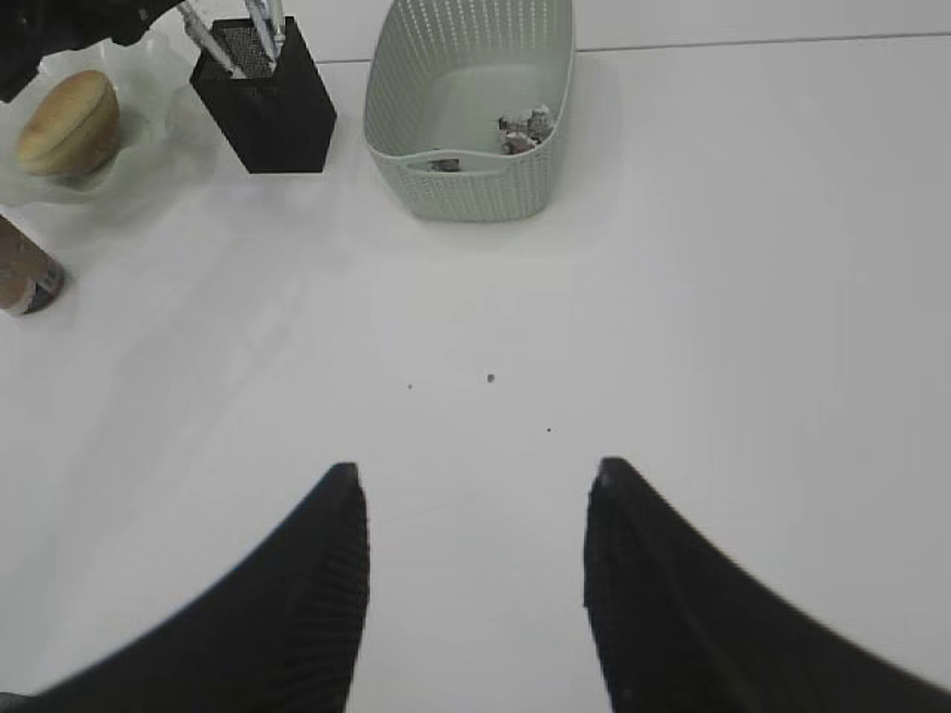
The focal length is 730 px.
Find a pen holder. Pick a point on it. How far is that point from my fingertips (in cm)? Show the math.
Where the fingertips would meet: pixel (471, 480), depth ≈ 12.1 cm
Pen holder: pixel (275, 118), depth ≈ 59.9 cm
Ahead = object depth − fingertip depth = 59.9 − 12.1 = 47.8 cm
Right of the fingertips ≈ -16.5 cm
Down from the fingertips ≈ -19.7 cm
Distance = √(ahead² + right² + down²) = √(47.8² + (-16.5)² + (-19.7)²) = 54.3 cm
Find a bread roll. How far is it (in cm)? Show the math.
Position in the image: (70, 137)
Edge pixels: (67, 79), (67, 174)
Span in pixels = 174 − 79 = 95 px
Actual span ≈ 8.9 cm
Depth = focal length × actual span / span in pixels = 730 × 8.9 / 95 = 68.4 cm
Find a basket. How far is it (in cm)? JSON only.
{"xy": [461, 66], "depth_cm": 68.3}
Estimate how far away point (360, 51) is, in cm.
72.6
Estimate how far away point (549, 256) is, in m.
0.57
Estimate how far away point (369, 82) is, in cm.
56.7
